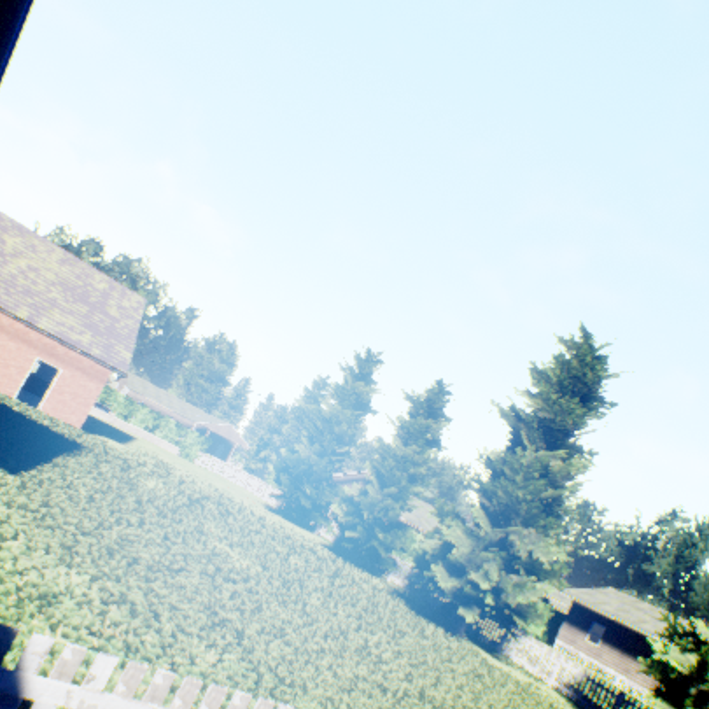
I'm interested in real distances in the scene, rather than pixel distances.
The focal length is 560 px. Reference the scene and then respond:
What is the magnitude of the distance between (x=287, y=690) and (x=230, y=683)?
40.3 inches

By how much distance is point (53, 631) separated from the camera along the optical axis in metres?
5.54

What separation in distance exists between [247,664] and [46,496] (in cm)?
594

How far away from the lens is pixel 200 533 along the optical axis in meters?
14.8

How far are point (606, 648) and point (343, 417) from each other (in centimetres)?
2623

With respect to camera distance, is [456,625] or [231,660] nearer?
[231,660]

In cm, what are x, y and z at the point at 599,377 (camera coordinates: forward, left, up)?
(2351, -966, -109)

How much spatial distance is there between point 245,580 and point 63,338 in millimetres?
17480

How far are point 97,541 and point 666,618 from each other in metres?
16.3

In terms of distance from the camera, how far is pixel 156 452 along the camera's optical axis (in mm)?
34137

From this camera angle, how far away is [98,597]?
23.4 ft

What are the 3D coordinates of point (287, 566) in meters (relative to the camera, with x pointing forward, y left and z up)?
(16.98, 2.13, -6.74)

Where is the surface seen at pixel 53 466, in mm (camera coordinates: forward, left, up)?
(13835, 7959, -2996)

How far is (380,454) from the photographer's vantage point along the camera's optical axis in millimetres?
29724

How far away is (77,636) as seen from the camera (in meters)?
5.65

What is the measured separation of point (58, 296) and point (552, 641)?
44.8 m

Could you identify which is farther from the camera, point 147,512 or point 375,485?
point 375,485

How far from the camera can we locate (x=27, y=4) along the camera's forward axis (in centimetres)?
1297

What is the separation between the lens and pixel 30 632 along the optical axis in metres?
5.30

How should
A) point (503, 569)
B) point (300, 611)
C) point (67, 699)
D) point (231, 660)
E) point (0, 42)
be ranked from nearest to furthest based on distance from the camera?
1. point (67, 699)
2. point (231, 660)
3. point (300, 611)
4. point (0, 42)
5. point (503, 569)

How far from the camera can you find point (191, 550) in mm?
12429

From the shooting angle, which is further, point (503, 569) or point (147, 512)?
point (503, 569)

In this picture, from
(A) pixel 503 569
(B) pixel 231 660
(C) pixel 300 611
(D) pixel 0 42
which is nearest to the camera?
(B) pixel 231 660
